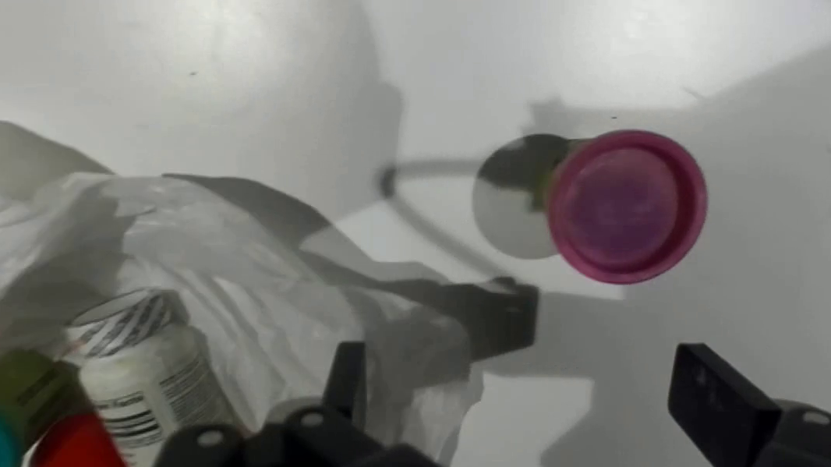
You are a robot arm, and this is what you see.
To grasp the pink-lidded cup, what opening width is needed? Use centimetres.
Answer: 5.0 cm
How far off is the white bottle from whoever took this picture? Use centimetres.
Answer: 22.5 cm
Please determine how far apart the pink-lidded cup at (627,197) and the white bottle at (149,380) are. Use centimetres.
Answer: 19.0 cm
